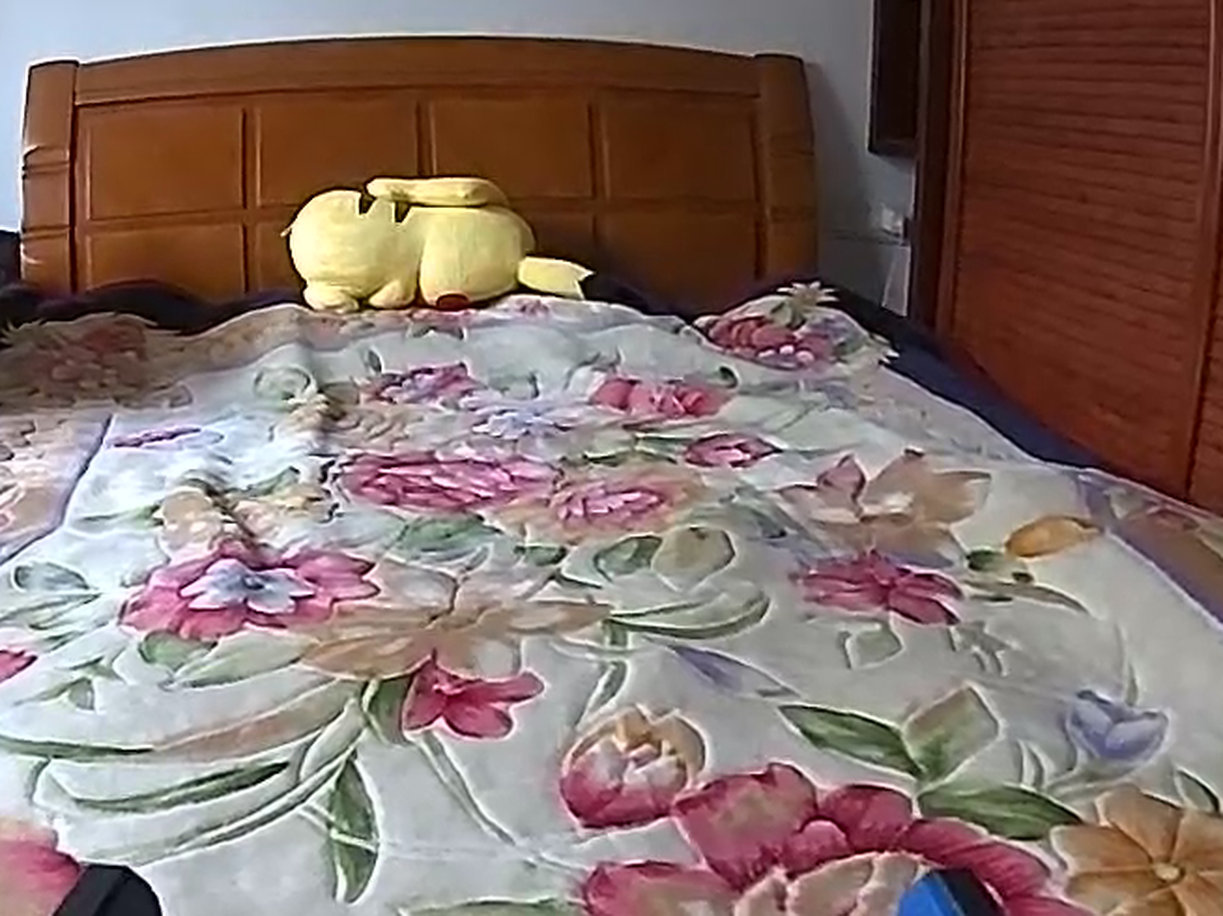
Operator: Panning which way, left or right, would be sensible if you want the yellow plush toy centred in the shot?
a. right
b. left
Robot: b. left
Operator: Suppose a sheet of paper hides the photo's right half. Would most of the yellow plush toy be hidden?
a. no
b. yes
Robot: a. no
